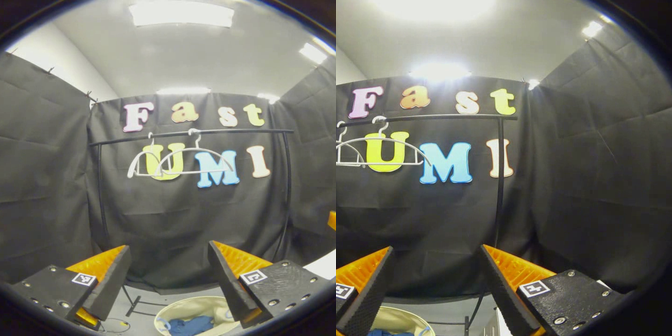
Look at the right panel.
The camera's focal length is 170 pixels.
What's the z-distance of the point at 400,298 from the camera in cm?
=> Roughly 67.3 centimetres.
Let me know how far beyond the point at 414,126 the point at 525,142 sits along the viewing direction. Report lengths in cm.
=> 21.2 centimetres behind.
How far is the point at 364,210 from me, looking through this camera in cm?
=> Roughly 75.3 centimetres.
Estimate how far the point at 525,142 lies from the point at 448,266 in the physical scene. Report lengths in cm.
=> approx 108.4 centimetres
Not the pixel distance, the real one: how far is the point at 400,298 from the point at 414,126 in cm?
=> Straight line: 141.3 centimetres.
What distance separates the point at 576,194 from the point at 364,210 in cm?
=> They're about 121.4 centimetres apart.
